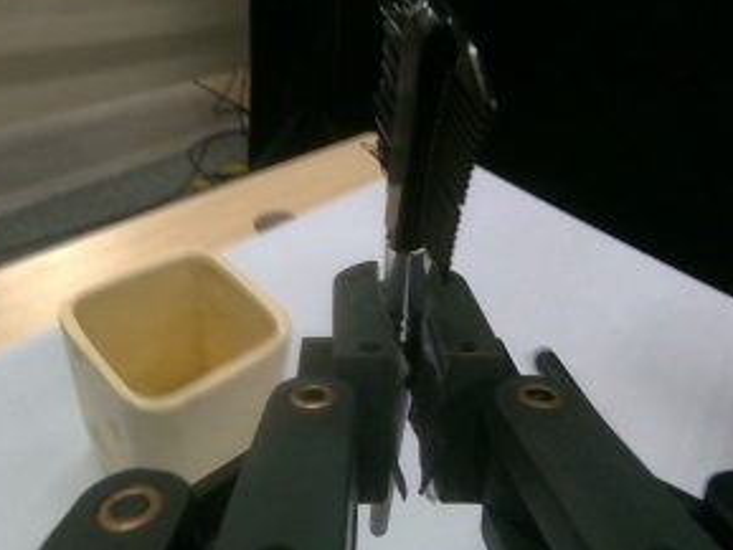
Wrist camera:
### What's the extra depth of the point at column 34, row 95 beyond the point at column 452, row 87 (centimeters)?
approx. 123.1 centimetres

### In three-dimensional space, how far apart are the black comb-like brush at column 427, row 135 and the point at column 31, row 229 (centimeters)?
approx. 161.3 centimetres

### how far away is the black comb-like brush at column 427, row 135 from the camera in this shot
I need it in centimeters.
approx. 7.9 centimetres

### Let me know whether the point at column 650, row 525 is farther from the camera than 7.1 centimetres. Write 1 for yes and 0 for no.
0

